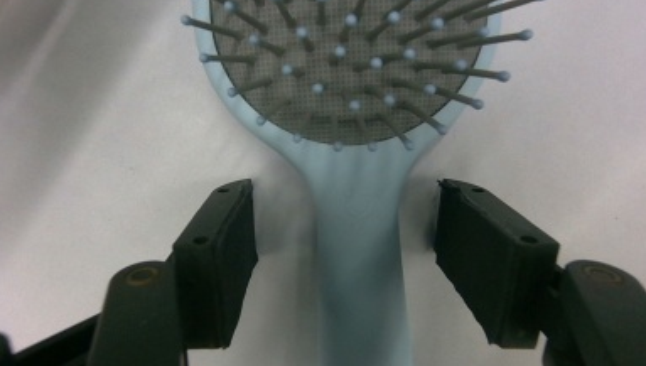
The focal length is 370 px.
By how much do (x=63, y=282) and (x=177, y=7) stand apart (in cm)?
9.4

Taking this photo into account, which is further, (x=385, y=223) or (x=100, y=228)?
(x=100, y=228)

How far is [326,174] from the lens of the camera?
84mm

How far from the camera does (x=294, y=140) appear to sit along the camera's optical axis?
0.08 metres

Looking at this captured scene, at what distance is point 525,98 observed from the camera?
0.356ft

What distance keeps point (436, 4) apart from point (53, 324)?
0.15 m

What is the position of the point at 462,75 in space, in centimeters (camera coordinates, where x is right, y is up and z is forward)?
(3.2, 2.5, 8.5)

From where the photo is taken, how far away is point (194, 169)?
4.38 inches

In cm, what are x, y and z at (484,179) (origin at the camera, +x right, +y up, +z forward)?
(4.9, 0.1, 11.2)

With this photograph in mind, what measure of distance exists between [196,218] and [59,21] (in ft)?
0.27

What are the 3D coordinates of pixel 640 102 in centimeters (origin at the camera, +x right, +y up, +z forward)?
(9.4, 2.4, 10.9)

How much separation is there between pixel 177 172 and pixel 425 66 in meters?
0.08

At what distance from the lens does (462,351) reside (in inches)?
4.72

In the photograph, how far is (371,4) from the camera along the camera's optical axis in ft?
0.26

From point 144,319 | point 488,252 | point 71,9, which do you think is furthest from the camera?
point 71,9

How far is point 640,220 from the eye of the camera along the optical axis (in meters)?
0.11

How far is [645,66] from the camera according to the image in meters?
0.11

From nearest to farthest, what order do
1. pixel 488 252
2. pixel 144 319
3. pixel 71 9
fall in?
pixel 144 319 → pixel 488 252 → pixel 71 9

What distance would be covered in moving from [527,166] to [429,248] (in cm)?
3.9

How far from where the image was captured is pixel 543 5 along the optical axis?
0.10 meters

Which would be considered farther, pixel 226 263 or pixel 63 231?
pixel 63 231

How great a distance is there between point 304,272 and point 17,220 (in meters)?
0.09

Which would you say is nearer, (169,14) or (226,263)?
(226,263)
